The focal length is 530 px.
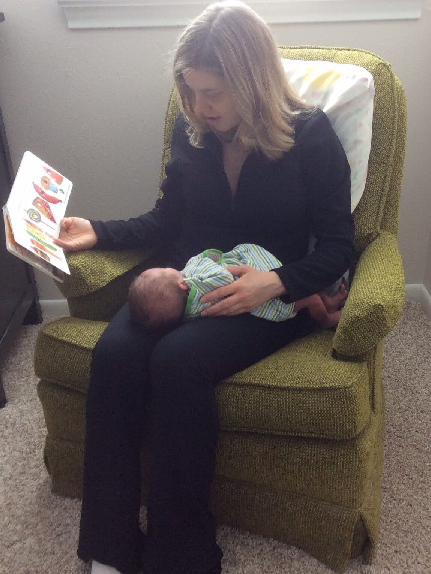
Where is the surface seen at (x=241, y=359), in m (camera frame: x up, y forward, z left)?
(-0.15, 1.10, -0.05)

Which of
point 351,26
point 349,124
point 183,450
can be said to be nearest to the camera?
point 183,450

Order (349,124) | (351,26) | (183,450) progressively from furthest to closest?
1. (351,26)
2. (349,124)
3. (183,450)

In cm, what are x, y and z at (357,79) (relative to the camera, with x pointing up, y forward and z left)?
(52, 132, -35)

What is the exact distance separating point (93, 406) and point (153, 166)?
42.1 inches

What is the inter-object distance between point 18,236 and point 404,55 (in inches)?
54.7

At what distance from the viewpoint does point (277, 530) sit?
3.89ft

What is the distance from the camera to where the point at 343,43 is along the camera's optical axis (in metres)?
1.74

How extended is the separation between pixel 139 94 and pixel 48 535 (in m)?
1.35

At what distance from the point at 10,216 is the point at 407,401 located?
123cm

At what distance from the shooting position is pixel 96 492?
1070 millimetres

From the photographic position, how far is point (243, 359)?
1104mm

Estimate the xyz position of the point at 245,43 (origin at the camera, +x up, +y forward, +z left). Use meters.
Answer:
(0.52, 1.13, -0.06)

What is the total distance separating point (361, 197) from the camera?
4.52 ft

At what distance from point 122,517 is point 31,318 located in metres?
1.22

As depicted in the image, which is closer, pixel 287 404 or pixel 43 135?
pixel 287 404

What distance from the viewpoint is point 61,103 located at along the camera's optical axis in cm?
179

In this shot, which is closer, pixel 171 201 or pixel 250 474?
pixel 250 474

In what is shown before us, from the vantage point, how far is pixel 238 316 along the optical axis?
1.16 meters

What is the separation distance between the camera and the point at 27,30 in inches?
66.7

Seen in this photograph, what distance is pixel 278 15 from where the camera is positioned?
1695 mm

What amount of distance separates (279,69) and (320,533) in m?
1.02

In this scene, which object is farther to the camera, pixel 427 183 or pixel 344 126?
pixel 427 183
